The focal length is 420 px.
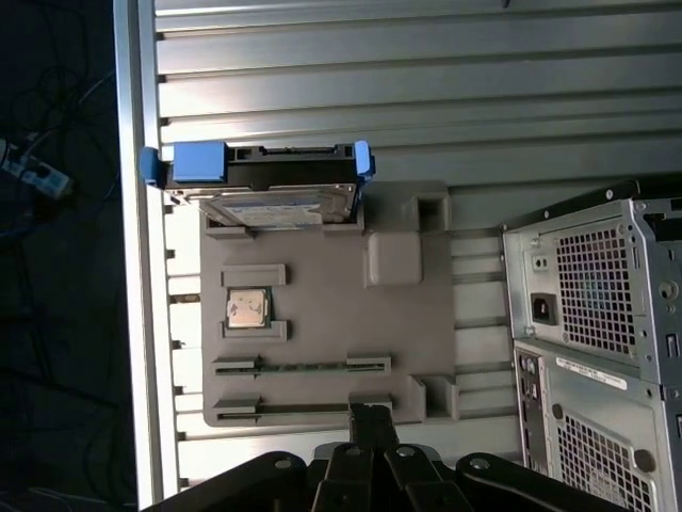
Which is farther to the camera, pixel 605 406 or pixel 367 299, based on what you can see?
pixel 367 299

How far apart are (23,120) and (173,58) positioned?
1140 millimetres

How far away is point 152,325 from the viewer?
0.37 m

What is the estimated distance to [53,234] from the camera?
1188 mm

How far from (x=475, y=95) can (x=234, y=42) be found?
0.738ft

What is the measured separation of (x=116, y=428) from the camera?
3.847ft

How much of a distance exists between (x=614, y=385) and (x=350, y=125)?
28.1 centimetres

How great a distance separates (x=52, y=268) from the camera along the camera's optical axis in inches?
46.57

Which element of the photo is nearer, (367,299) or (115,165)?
(367,299)

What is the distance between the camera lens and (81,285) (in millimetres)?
1185

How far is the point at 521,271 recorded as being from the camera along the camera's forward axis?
36.2 centimetres

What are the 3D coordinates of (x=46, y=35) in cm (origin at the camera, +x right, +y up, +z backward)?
(-85.6, 65.6, -121.2)

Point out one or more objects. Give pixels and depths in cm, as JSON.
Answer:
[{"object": "grey fixture plate", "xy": [320, 319], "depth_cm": 36.4}, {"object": "processor chip", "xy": [248, 309], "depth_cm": 35.3}, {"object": "disk", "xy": [256, 187], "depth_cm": 21.9}, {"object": "memory stick", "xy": [303, 366], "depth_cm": 35.3}]

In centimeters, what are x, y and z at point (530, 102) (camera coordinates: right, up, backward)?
(17.3, 14.5, -38.3)

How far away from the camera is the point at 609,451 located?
0.795 feet

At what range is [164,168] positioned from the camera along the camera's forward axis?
0.22 metres

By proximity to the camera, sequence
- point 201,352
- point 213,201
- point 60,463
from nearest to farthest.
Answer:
1. point 213,201
2. point 201,352
3. point 60,463

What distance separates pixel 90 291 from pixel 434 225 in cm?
115.0
